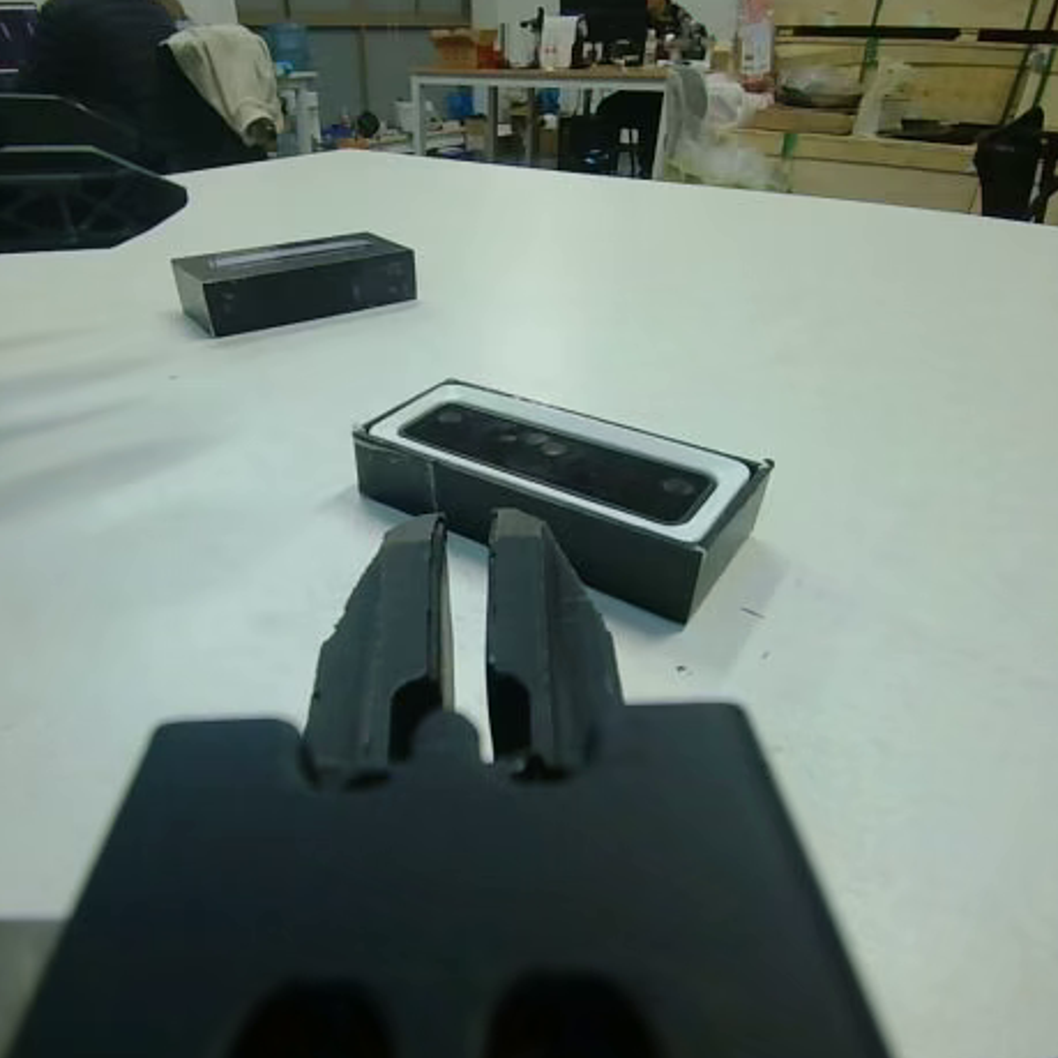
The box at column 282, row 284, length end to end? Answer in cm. 12
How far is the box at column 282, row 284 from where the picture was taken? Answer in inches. 13
